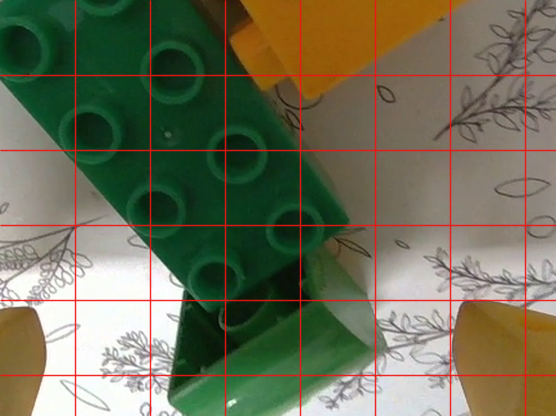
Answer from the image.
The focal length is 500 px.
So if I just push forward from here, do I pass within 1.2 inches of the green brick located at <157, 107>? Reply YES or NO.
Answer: NO
